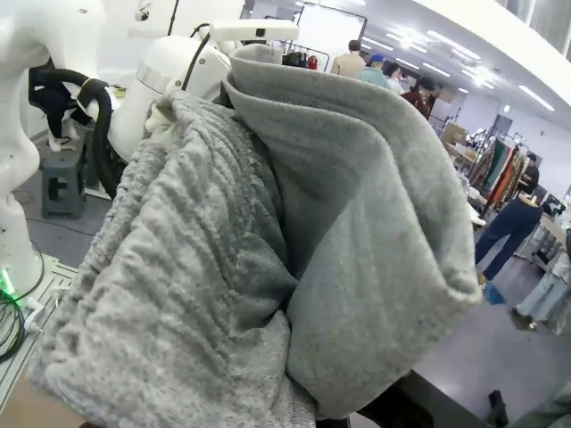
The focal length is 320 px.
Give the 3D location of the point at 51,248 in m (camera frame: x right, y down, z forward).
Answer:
(-1.656, 0.178, 1.856)

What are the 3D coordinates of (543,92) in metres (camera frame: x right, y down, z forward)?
(3.960, -2.012, 3.517)

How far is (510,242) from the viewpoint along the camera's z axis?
2542mm

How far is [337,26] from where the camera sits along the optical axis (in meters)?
3.852

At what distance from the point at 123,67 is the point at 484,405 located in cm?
354.3

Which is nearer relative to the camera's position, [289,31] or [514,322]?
[289,31]

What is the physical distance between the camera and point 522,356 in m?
2.033

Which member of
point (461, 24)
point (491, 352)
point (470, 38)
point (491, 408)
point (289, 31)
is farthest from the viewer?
point (470, 38)

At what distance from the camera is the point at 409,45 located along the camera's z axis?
183.85 inches

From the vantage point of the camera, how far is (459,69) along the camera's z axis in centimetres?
471.9

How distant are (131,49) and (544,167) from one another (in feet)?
20.416

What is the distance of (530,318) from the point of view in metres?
2.473

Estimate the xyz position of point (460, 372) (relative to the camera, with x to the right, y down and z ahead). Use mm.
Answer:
(1180, 1007, 1797)

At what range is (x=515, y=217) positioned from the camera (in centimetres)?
240.8

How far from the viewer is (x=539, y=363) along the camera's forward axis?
1.979 m

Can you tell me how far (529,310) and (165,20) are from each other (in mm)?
4057

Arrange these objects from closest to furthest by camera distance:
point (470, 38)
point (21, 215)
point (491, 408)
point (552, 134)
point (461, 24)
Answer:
point (21, 215) → point (491, 408) → point (461, 24) → point (470, 38) → point (552, 134)

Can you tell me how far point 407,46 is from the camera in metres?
4.699

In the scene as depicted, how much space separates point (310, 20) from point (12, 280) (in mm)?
4542

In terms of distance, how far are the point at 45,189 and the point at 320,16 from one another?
3968 mm

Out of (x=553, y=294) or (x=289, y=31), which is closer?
(x=289, y=31)

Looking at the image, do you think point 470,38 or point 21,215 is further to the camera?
point 470,38

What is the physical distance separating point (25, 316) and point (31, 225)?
1.863m
